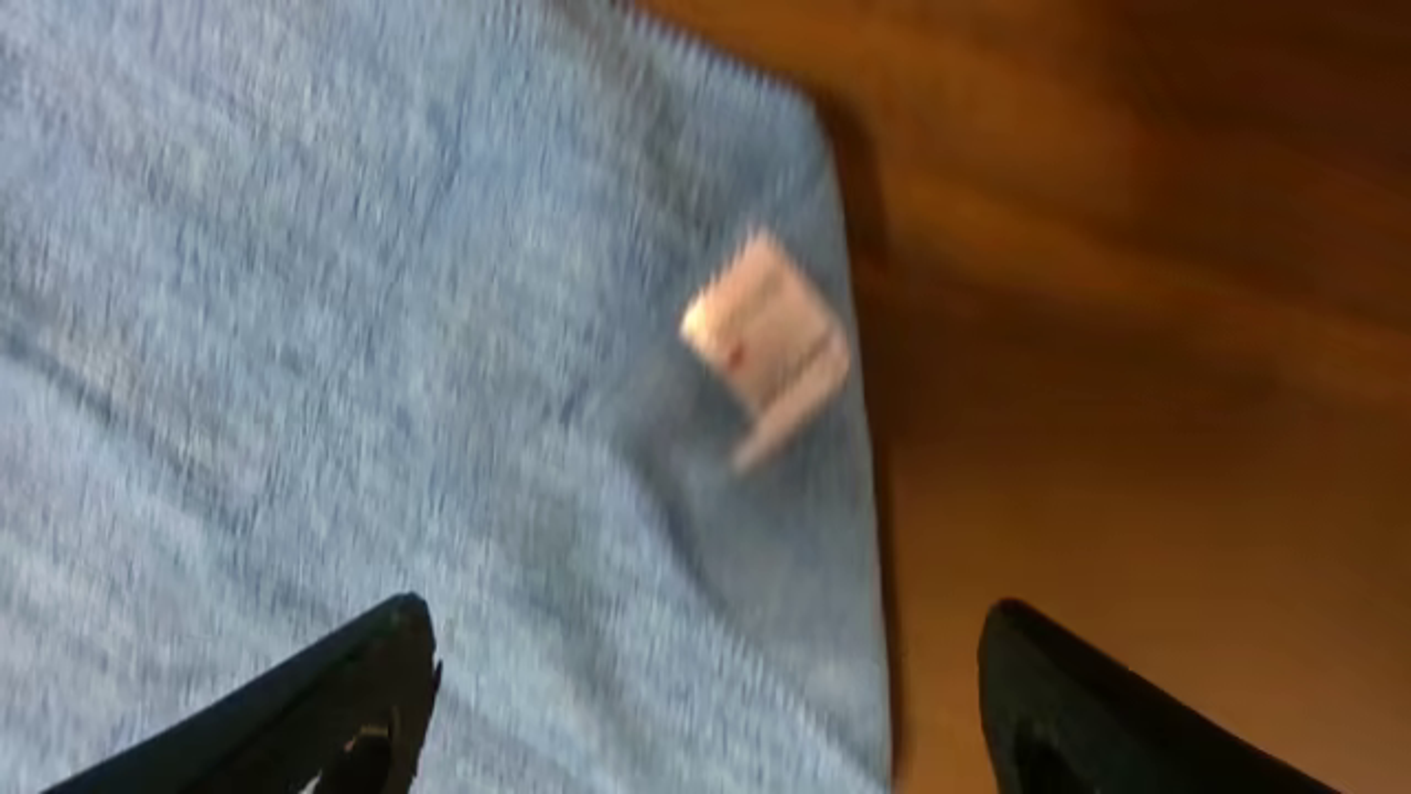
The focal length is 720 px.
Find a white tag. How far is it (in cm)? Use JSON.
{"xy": [761, 329], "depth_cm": 14.3}
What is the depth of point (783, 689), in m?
0.146
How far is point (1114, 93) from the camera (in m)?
0.135
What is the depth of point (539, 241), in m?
0.146
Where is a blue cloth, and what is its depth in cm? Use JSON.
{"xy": [375, 212], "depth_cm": 14.8}
